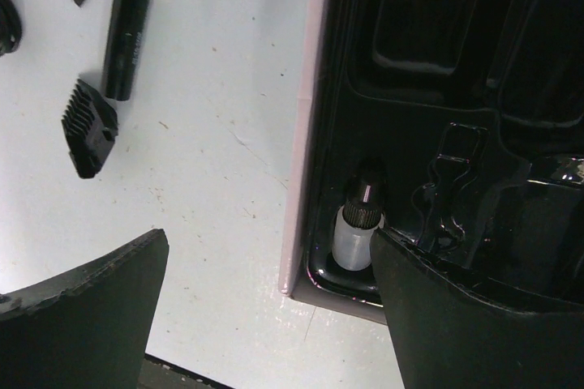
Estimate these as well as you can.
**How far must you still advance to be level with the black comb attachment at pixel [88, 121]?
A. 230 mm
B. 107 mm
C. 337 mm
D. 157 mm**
B.

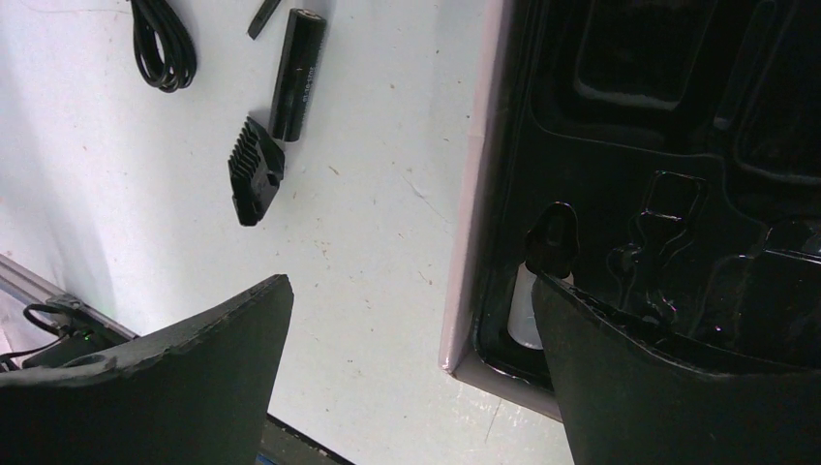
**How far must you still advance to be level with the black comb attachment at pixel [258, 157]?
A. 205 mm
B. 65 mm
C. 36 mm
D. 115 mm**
D.

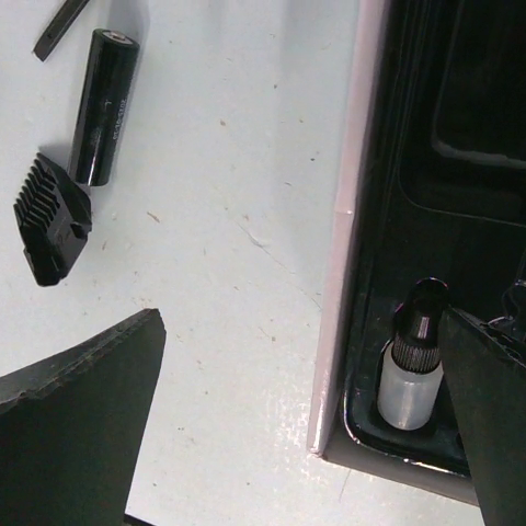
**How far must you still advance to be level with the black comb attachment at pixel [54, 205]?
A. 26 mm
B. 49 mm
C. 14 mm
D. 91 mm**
D.

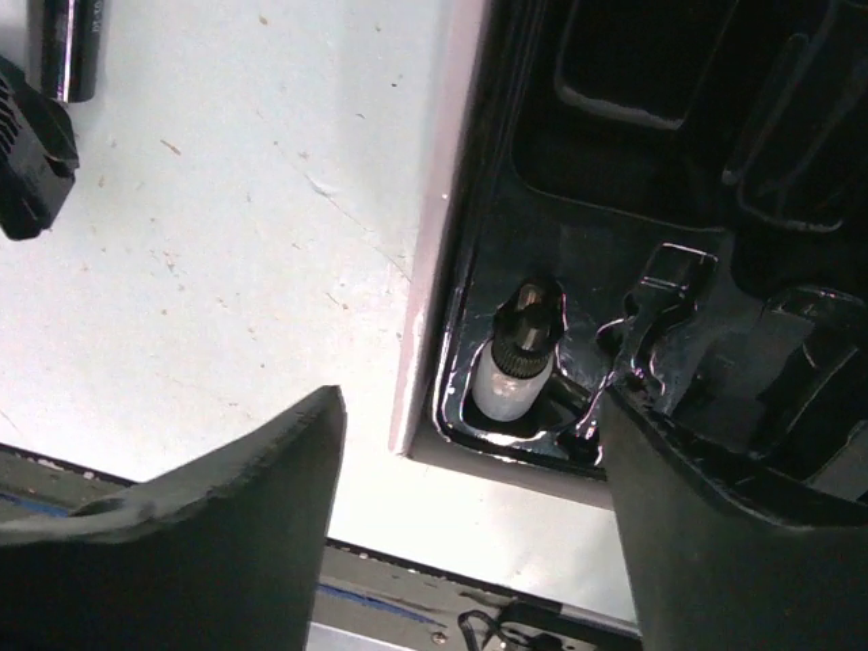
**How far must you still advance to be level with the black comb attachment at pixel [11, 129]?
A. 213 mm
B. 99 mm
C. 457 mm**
B.

